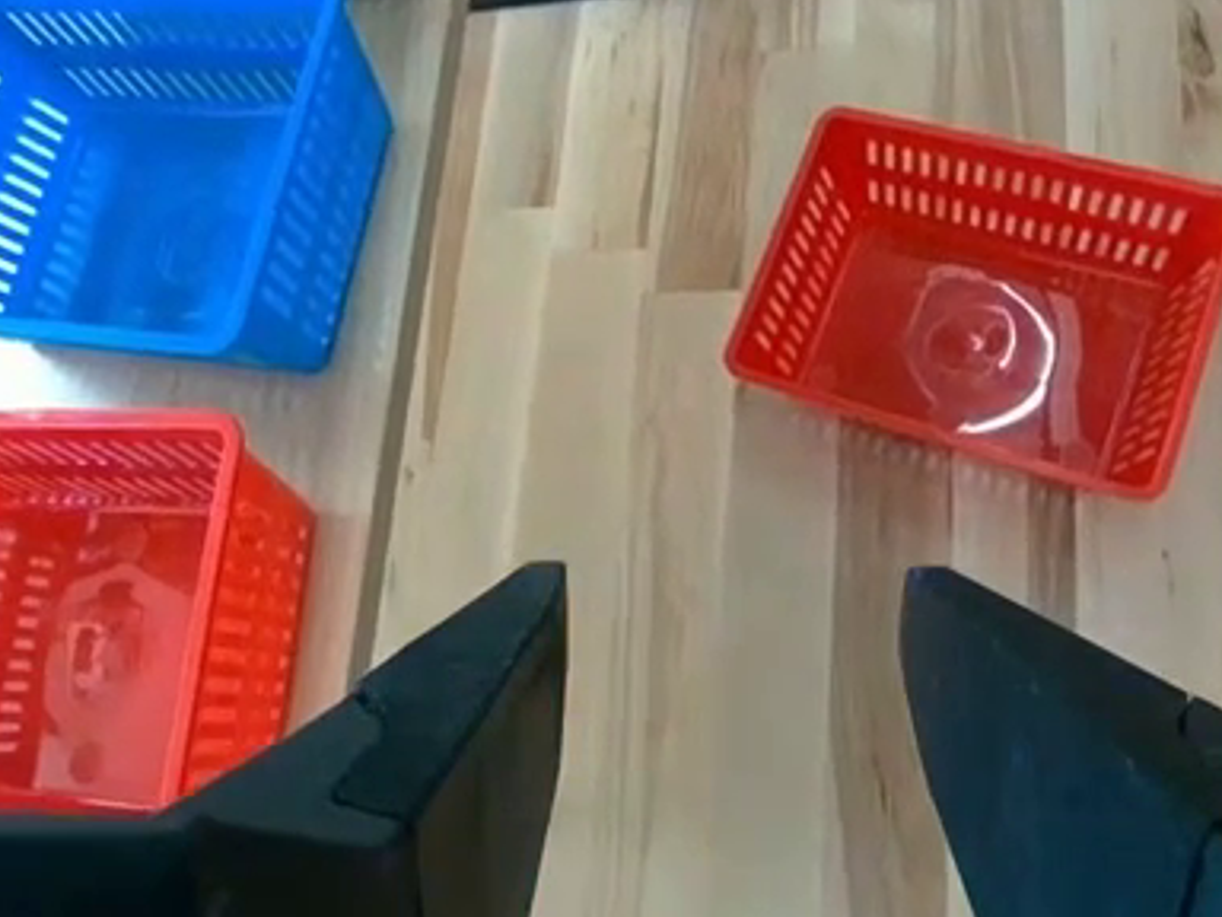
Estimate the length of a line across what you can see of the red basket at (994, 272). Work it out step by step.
True size ≈ 15.5 cm
Edge pixels: (778, 226), (1204, 354)
Size in the image = √((1204 − 778)² + (354 − 226)²) = 445 px
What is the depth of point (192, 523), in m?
0.31
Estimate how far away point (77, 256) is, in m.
0.35
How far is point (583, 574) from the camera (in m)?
0.43
